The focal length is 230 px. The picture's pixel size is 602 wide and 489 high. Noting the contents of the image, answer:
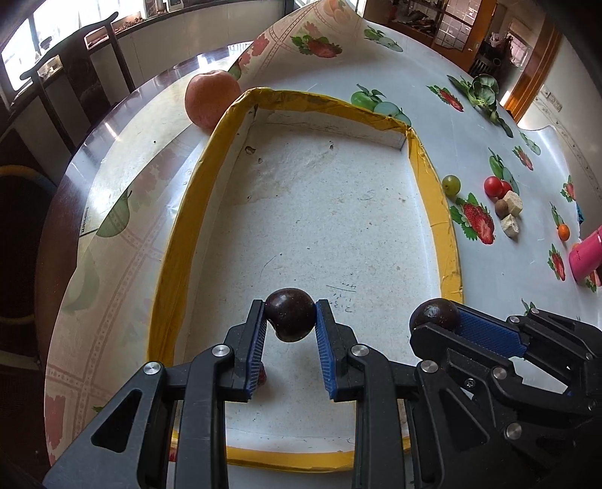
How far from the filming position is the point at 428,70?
1.009 feet

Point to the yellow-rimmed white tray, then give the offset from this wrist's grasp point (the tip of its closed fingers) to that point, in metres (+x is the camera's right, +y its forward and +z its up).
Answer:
(446, 241), offset (0.125, 0.023, 0.039)

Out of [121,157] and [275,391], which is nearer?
[275,391]

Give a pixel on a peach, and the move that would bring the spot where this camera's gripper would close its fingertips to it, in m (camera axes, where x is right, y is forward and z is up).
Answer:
(211,98), offset (-0.083, 0.069, 0.193)

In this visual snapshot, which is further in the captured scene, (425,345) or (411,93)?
(411,93)

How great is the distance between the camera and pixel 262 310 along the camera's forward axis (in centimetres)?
11.1

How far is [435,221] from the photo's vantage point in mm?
170

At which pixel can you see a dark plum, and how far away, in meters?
(290, 314), 0.110 meters

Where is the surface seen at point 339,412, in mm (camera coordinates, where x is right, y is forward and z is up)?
(33, 122, -110)

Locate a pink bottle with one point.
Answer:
(587, 258)

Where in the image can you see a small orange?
(563,231)

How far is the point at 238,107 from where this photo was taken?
181 mm

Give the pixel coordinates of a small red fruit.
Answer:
(262,376)

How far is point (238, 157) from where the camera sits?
20.6cm

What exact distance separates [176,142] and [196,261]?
15.6cm

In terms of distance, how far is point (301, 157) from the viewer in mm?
215

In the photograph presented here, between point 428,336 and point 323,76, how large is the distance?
0.355 m

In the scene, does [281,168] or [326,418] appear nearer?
[326,418]

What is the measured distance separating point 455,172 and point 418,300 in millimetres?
201

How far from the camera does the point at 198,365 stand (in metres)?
0.069

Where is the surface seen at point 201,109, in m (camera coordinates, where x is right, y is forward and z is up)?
(-0.095, 0.205, 0.148)

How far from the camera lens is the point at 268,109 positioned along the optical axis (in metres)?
0.215

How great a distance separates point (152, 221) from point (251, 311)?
0.134 meters
